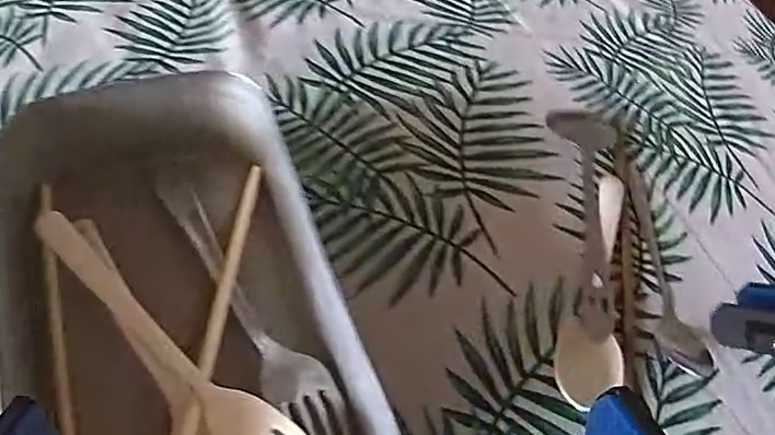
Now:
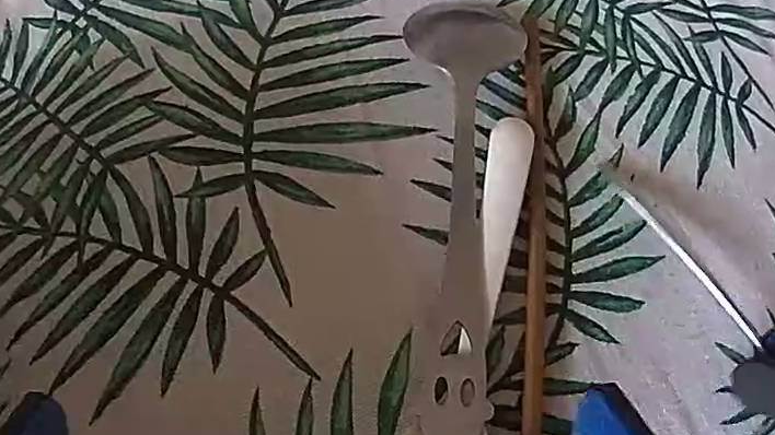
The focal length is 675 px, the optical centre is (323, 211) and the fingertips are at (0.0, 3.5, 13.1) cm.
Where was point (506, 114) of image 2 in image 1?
[604, 175]
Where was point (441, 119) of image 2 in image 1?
[569, 173]
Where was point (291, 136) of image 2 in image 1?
[486, 171]
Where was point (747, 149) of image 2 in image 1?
[740, 207]
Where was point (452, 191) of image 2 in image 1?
[581, 211]
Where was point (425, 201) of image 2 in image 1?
[564, 215]
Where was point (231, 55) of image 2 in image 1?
[444, 122]
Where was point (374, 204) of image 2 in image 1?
[537, 213]
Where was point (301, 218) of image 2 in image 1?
[497, 215]
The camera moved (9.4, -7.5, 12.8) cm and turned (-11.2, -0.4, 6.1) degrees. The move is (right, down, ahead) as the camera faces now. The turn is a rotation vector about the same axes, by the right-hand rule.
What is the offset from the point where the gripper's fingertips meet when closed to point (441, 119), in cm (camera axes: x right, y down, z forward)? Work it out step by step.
Match in image 1: (569, 173)
Lens distortion: too large to triangulate
Depth ~ 21.6 cm
Right of the camera = (x - centre x) * depth / focal length = (441 - 323) * 21.6 / 675 = 3.8 cm
Down from the camera = (y - centre y) * depth / focal length = (119 - 211) * 21.6 / 675 = -2.9 cm
Offset = (right, down, depth) - fingertips = (3.8, -2.9, 21.6) - (0.0, 3.5, 13.1) = (3.8, -6.4, 8.5) cm
Would the fingertips close on that exact spot? no
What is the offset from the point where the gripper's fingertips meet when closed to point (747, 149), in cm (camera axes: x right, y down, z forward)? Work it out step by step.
Match in image 1: (740, 207)
Lens distortion: large, but it has little effect on this depth
Corrected for the turn = (740, 207) rotated by (11.2, 0.4, -6.1) degrees = (748, 27)
Parallax in y = 27 - 149 = -122 px
Pixels from centre = 27 - 211 = -184 px
Depth = (focal length * move down - pixels from centre * move ahead) / parallax = (675 * (-7.5) - (-184) * 12.8) / (-122) = (-5062.5 - (-2355.2)) / (-122) = -2707.3 / (-122) = 22.2 cm
Right of the camera ~ 16.3 cm
Down from the camera ~ -2.4 cm
Offset = (right, down, depth) - fingertips = (16.3, -2.4, 22.2) - (0.0, 3.5, 13.1) = (16.3, -5.9, 9.1) cm
Would the fingertips close on that exact spot? no
